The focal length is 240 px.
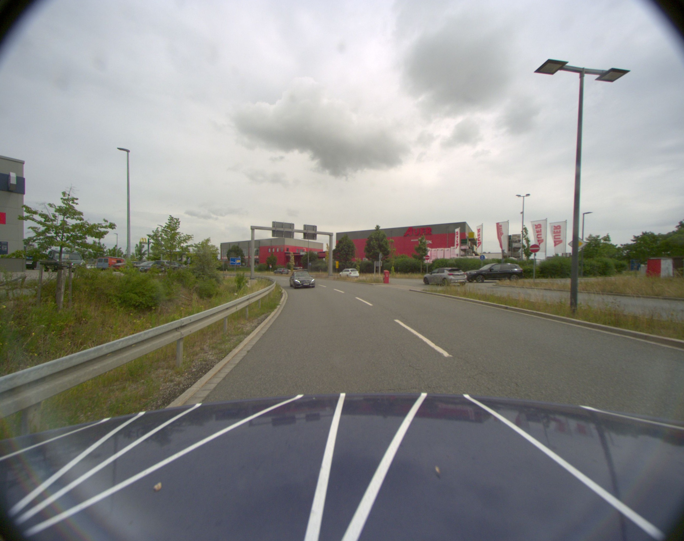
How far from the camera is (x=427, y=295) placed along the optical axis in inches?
506

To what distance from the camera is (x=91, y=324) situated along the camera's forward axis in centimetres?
928

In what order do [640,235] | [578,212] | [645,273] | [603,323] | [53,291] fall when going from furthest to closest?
[640,235] > [645,273] > [53,291] > [578,212] > [603,323]

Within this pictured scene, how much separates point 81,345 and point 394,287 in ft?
57.6

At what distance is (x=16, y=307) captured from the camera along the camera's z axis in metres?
7.72

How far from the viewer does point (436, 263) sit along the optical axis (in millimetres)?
35282

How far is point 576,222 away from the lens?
669cm

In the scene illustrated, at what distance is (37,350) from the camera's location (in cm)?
714

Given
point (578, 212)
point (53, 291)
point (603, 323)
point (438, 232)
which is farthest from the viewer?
point (438, 232)

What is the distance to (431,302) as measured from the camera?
10575mm

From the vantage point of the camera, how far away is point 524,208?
31159mm

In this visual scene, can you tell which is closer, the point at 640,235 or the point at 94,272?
the point at 94,272

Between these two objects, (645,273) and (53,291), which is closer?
(53,291)

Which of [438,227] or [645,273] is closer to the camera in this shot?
[645,273]

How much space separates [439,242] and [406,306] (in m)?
51.1

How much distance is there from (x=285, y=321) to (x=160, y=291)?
9.73 meters

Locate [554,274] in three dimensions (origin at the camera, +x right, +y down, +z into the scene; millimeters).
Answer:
(23369, 148, 26564)

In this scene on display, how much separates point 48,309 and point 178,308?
20.6 ft

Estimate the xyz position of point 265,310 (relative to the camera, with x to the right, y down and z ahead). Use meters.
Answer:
(-3.21, 1.53, 9.87)

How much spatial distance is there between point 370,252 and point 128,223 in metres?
38.9

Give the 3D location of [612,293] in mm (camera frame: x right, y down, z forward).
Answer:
(12249, 927, 10945)

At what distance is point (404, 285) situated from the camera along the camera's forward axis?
70.4 ft

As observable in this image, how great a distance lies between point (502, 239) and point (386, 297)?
25835mm
